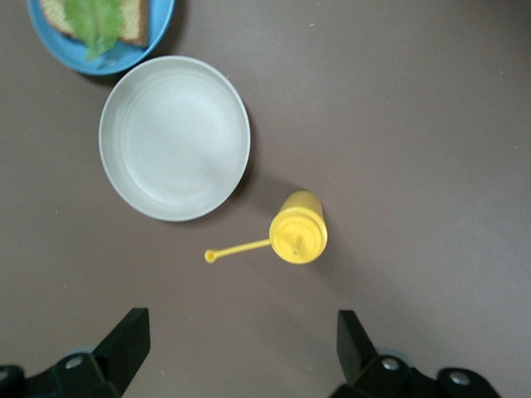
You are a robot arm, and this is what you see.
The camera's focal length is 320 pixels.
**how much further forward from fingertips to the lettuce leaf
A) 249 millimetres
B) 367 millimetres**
A) 249 millimetres

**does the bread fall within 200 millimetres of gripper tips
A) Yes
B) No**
B) No

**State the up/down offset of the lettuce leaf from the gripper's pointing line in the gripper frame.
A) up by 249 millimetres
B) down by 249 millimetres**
A) up by 249 millimetres

